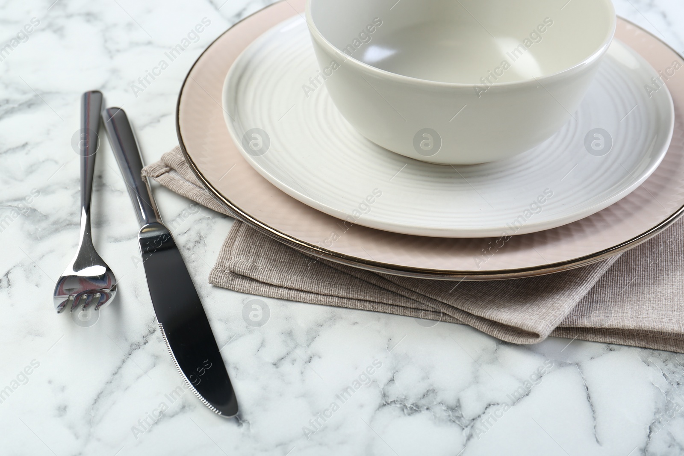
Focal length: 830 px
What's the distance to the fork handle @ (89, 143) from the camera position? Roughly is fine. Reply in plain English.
Estimated at 18 in.
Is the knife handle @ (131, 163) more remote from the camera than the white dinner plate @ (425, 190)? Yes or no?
Yes.
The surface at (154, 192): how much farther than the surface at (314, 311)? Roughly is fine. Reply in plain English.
About 2 in further away.
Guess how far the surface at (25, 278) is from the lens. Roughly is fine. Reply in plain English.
Around 16 in.
